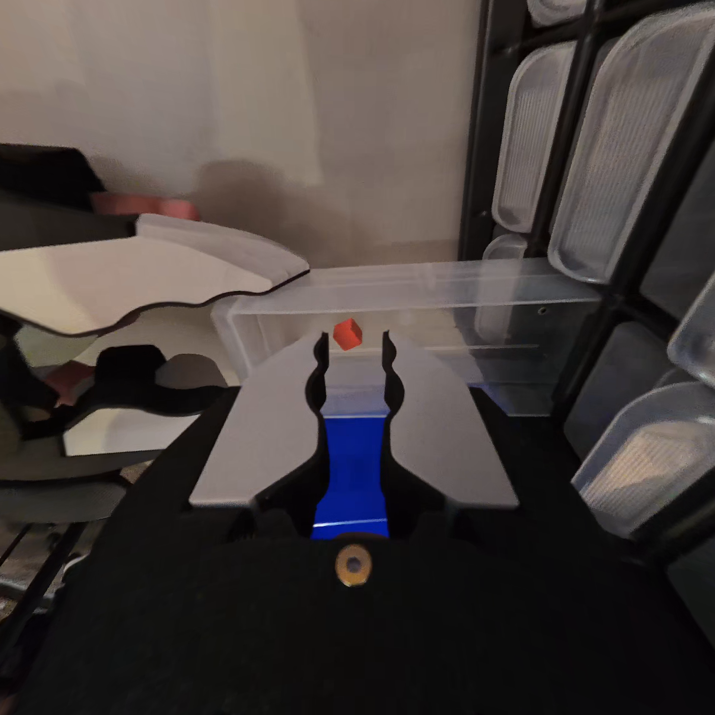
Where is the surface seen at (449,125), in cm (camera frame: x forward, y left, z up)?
(14.8, -4.5, 11.4)

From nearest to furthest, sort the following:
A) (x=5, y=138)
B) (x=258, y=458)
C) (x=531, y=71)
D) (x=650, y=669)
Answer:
(x=650, y=669) < (x=258, y=458) < (x=531, y=71) < (x=5, y=138)

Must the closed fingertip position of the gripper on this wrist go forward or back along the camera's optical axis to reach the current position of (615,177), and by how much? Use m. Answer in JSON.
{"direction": "back", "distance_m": 0.070}

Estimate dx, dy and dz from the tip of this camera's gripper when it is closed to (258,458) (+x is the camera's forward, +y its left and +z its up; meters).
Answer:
(-0.072, 0.023, -0.034)

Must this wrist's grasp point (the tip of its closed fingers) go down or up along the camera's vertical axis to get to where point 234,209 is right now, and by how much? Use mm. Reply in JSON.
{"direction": "up", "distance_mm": 74}

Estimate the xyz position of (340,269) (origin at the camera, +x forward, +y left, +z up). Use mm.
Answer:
(123, 7, 36)

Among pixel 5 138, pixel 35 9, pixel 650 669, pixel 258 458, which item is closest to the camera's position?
pixel 650 669

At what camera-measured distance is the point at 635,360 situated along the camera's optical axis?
0.265 ft

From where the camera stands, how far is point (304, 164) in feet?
0.51

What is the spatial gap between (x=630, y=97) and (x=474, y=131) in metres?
0.08

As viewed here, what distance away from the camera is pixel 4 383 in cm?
9.6

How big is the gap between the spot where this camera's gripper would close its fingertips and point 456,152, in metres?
0.11

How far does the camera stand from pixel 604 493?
8.5cm

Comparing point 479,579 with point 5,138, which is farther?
point 5,138

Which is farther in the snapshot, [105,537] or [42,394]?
[42,394]

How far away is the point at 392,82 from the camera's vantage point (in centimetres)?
13.7

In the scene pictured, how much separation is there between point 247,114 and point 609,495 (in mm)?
206

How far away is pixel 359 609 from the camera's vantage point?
0.04 meters

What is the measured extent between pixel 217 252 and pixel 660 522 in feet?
0.48

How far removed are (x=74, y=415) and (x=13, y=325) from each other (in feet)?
0.13

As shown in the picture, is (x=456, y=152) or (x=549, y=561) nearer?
(x=549, y=561)

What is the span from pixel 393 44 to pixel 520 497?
17.8cm

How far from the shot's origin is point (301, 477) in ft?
0.22

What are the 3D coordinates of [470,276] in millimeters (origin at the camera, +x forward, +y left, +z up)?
(111, -42, 30)

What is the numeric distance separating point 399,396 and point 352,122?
0.451 feet

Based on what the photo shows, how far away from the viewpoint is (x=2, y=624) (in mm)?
436

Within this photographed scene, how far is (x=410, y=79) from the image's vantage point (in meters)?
0.14
